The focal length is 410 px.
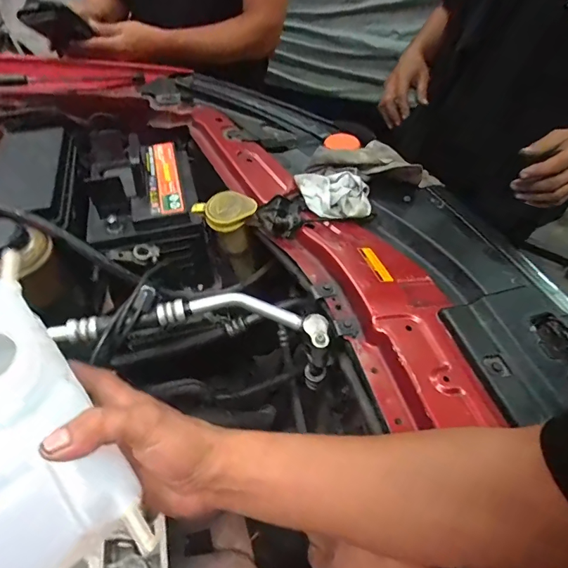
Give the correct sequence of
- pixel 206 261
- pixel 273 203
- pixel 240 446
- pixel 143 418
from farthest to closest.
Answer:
pixel 206 261 → pixel 273 203 → pixel 240 446 → pixel 143 418

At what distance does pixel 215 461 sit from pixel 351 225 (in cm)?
42.2

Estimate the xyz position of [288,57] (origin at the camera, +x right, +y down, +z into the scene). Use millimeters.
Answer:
(17, -831, 1511)

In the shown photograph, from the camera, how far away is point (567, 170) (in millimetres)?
557

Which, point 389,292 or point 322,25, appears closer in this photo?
point 389,292

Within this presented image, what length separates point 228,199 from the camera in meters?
0.567

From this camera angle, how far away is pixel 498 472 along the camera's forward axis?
27.7 cm

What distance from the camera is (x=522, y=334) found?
0.449m

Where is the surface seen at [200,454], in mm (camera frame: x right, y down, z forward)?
(-56, 114, 276)

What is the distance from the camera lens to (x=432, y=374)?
0.430 metres

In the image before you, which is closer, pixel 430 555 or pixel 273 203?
pixel 430 555

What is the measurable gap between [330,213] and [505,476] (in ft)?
1.377

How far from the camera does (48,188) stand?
0.595 meters

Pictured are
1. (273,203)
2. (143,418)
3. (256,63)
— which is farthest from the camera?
(256,63)

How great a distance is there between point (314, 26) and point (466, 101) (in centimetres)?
71.7

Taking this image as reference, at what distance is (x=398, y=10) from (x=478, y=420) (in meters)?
1.398

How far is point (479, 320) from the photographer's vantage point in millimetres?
466

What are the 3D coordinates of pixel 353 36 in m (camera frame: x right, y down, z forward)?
(0.256, -0.903, 1.507)

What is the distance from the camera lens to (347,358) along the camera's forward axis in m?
0.523

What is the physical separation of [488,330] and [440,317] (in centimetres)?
5.1

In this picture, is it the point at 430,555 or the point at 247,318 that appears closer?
the point at 430,555

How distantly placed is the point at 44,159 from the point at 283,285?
0.423 m

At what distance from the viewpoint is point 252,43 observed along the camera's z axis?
41.47 inches
